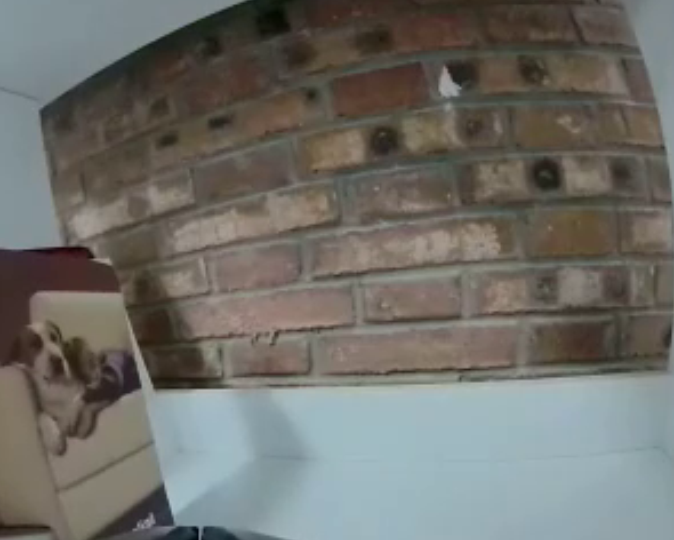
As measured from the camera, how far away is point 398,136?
408mm

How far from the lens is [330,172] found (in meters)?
0.41

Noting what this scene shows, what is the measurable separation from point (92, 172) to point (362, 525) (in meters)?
0.56

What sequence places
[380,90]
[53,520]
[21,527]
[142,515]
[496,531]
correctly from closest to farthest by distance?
[21,527] → [53,520] → [142,515] → [496,531] → [380,90]

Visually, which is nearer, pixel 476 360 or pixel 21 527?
pixel 21 527

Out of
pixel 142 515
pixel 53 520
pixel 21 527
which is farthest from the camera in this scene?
pixel 142 515

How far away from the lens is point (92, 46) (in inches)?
12.42

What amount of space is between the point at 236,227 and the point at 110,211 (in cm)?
20.0

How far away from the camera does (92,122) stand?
0.43m

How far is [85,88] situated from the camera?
43.1 cm

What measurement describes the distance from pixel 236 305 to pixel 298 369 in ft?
0.38

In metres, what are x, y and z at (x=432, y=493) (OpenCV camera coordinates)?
(0.103, 0.196, 0.295)

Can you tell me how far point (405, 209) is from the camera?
0.41 meters

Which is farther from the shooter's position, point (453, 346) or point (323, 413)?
point (453, 346)

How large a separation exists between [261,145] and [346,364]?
0.924 feet

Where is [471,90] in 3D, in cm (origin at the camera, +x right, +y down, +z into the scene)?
(15.6, -19.8, 39.9)

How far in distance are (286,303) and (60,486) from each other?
0.33 meters

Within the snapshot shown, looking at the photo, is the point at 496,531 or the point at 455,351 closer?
the point at 496,531

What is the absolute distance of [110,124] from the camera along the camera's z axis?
1.416 feet

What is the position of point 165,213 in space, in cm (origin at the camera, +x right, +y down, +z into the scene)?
(-22.0, -8.4, 43.3)

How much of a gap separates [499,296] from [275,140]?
0.31 m

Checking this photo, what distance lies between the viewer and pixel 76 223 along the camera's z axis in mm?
444

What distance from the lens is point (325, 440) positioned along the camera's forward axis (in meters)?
0.36
